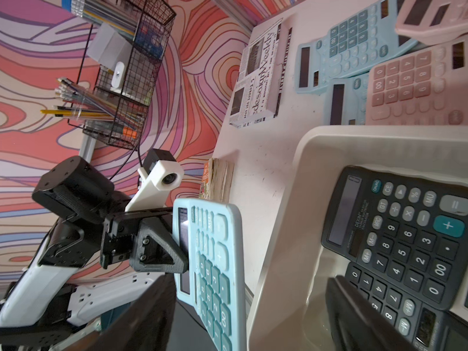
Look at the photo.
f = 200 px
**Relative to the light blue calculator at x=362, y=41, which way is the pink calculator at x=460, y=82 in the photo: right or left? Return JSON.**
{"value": "right"}

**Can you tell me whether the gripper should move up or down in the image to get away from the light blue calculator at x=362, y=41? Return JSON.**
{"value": "down"}

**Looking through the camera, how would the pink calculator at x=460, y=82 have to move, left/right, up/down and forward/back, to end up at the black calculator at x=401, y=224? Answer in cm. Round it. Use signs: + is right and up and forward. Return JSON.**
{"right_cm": -7, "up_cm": -16, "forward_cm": 0}

